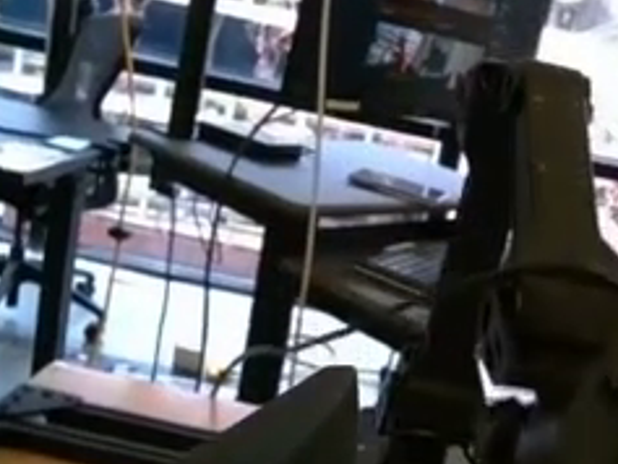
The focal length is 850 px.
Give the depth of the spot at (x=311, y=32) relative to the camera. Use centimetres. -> 119.2 cm
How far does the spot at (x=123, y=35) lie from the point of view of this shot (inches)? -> 114.7 in
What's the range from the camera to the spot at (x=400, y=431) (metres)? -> 0.714 m
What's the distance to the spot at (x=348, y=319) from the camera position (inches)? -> 45.1 in
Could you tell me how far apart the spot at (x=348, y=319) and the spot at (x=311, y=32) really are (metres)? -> 0.399 m
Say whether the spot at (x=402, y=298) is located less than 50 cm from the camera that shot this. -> No
